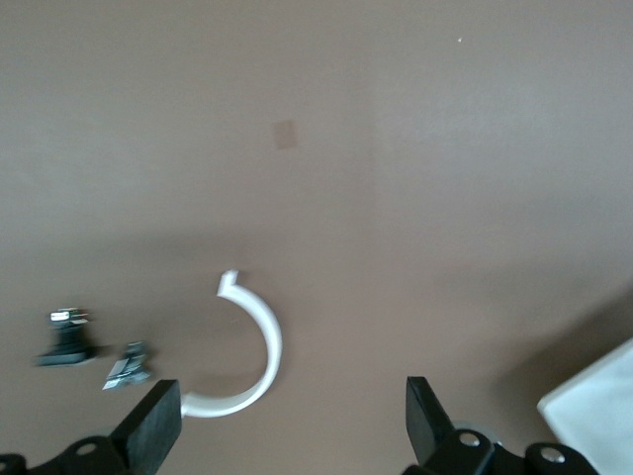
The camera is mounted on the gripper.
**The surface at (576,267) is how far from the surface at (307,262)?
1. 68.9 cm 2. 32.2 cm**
2.

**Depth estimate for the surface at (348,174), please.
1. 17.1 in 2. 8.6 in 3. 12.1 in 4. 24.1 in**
1.

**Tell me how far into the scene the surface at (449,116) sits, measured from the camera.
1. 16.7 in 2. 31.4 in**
1.

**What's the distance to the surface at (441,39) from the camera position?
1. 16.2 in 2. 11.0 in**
1.

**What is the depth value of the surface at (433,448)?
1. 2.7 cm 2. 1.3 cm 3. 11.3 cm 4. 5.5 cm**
3.

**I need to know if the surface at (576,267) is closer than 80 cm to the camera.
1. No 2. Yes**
2.

